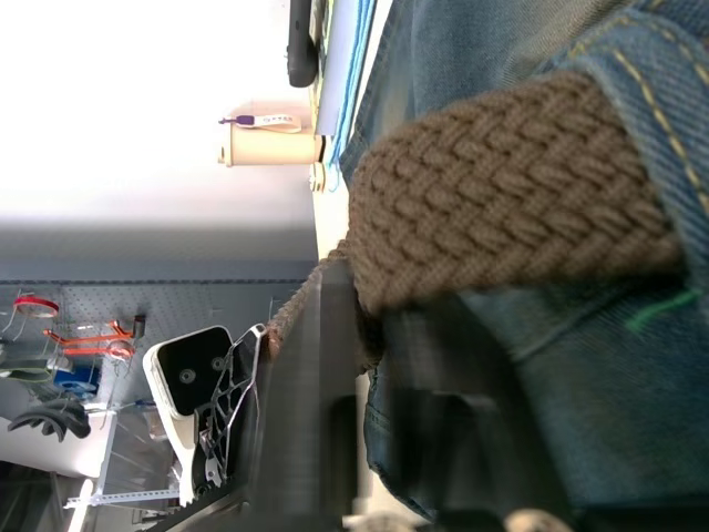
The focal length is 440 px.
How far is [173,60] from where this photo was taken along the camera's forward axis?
2.225ft

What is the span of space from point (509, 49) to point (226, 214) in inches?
35.28

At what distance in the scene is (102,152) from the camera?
2.675ft

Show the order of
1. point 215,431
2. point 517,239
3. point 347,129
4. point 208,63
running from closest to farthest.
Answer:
point 517,239, point 215,431, point 347,129, point 208,63

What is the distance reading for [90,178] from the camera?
2.836 feet

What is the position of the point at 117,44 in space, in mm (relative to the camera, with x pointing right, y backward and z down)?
(-355, -644, -325)

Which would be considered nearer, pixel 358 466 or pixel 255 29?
pixel 358 466

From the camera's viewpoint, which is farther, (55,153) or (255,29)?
(55,153)

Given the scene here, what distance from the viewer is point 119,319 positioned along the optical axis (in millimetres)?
1040

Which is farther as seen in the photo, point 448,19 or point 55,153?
point 55,153

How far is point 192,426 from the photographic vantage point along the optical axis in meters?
0.223

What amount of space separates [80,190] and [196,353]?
2.716 feet

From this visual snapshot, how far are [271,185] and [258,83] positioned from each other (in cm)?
25.3

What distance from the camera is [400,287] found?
0.229ft

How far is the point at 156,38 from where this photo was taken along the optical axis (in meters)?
0.644

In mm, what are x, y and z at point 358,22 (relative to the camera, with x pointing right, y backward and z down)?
(7, -448, -248)

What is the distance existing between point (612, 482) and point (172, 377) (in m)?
0.202

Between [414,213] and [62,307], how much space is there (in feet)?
3.744

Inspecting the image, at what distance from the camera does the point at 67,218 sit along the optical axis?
947 millimetres

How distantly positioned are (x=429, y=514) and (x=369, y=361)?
0.083 ft

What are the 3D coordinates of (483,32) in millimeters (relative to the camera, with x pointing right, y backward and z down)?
(59, -191, -102)

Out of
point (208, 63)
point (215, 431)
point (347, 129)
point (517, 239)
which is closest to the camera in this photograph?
point (517, 239)

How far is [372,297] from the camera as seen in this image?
0.072 meters
